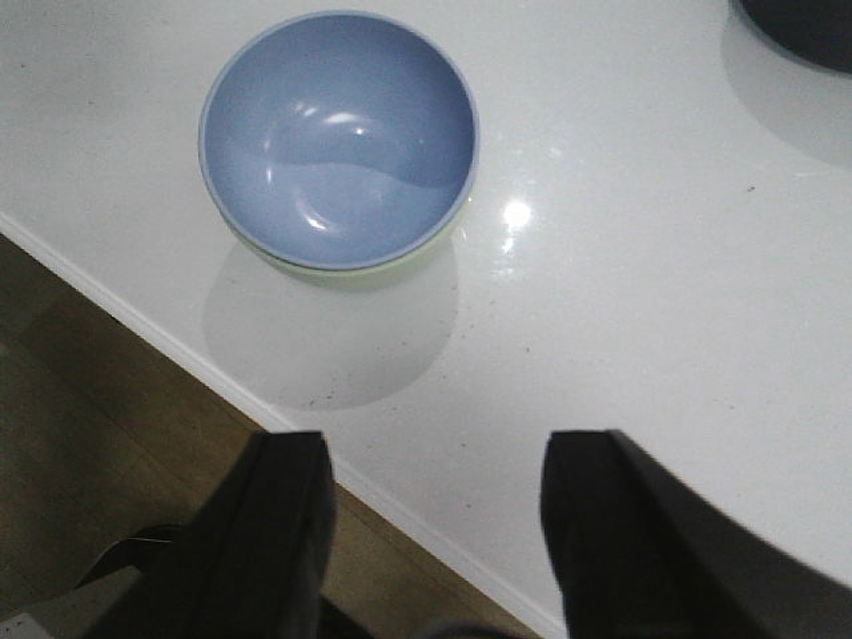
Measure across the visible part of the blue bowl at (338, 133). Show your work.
Real size ~ 13.3 cm
Edges: (200, 141), (477, 141)
Size in the image = 477 - 200 = 277 px
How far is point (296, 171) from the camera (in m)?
0.364
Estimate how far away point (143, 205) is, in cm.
39.3
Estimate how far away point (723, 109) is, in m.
0.414
